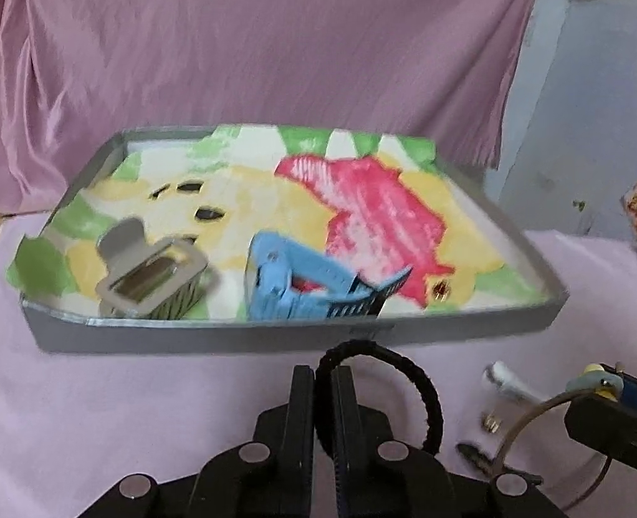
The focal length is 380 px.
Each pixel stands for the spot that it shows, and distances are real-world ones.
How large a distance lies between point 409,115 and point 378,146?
68.5cm

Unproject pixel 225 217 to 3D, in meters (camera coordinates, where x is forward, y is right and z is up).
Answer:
(0.286, -0.070, 0.032)

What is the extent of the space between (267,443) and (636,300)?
44.1 centimetres

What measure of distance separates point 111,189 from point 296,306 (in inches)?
8.07

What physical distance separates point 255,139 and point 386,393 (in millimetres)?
271

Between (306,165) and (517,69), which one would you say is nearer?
(306,165)

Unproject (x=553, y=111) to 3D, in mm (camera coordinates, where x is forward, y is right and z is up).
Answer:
(1111, 832, 537)

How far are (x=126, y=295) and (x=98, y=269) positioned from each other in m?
0.057

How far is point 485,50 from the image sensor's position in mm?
934

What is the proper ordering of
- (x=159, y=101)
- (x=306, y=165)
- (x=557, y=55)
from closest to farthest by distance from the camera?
(x=306, y=165), (x=159, y=101), (x=557, y=55)

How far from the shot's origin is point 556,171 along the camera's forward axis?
113.0 cm

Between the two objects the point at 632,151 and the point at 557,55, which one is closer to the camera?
the point at 632,151

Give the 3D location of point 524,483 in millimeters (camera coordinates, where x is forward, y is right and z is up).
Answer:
(61, 43, -46)

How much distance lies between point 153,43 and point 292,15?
1.094 ft

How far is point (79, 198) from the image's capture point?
242mm

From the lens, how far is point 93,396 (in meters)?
0.154

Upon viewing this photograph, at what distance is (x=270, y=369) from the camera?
18.8cm

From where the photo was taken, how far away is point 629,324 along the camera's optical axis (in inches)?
11.15

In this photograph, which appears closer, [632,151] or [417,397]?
[417,397]

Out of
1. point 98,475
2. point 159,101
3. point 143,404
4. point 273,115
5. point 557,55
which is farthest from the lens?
point 557,55

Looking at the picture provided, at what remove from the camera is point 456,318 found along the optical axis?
0.664ft

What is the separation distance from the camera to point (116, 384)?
0.162 metres

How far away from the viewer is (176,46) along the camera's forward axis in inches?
29.33
